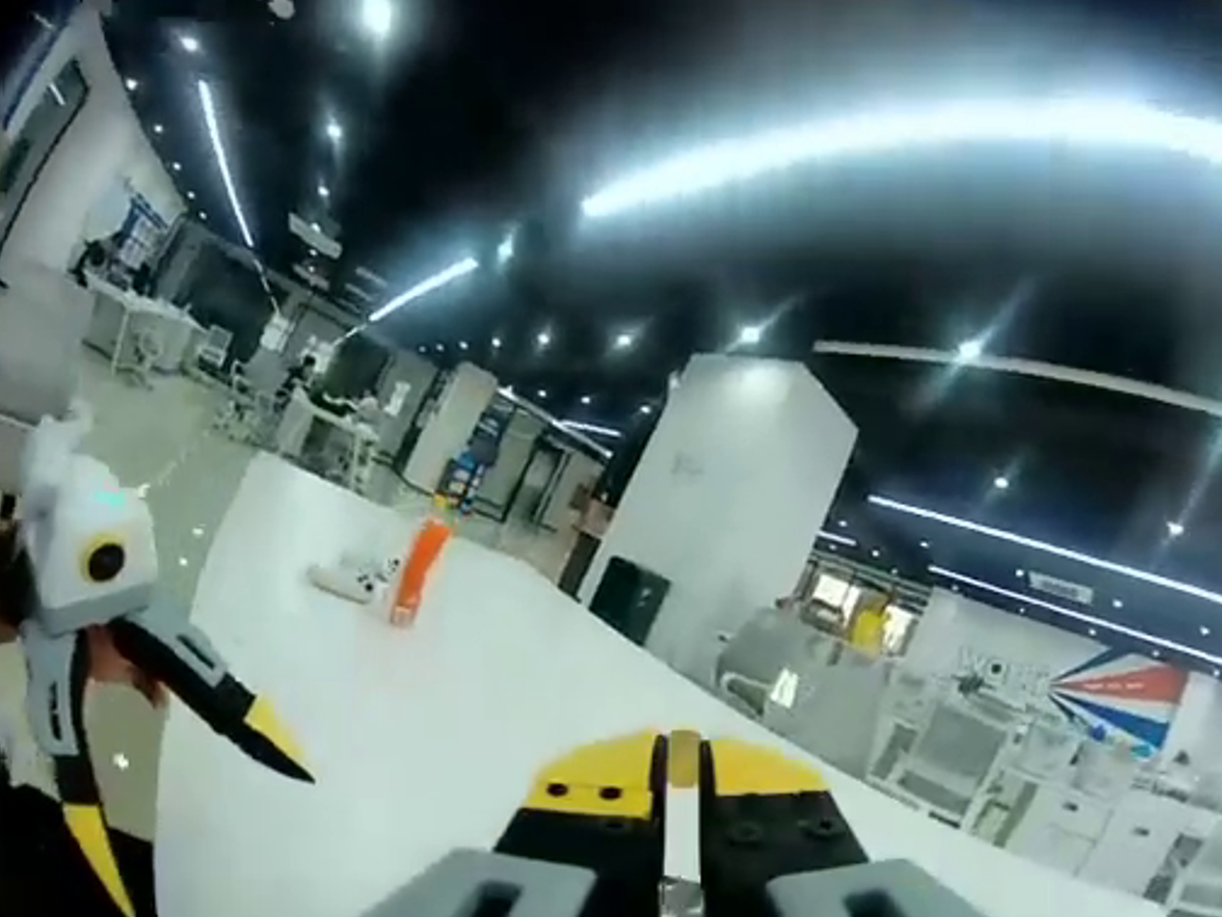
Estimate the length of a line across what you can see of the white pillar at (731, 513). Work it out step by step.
Real size ≈ 144.6 cm
Edge pixels: (638, 469), (808, 550)
Size in pixels = √((808 - 638)² + (550 - 469)²) = 188 px
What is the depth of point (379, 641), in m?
0.65
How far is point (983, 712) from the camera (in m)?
1.89
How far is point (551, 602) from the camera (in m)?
1.57
